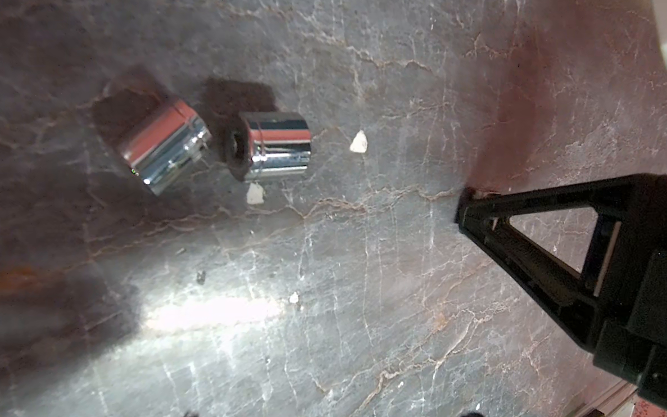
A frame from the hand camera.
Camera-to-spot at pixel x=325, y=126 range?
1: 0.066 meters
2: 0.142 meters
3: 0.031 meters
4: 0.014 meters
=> 2
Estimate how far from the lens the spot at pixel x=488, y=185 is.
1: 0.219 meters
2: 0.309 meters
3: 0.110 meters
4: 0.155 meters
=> 1
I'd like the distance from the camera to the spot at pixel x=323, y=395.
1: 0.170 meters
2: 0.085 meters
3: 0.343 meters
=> 1
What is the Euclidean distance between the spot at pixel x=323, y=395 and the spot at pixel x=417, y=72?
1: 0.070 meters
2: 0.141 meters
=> 2
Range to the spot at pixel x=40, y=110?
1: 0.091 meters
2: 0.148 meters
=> 1
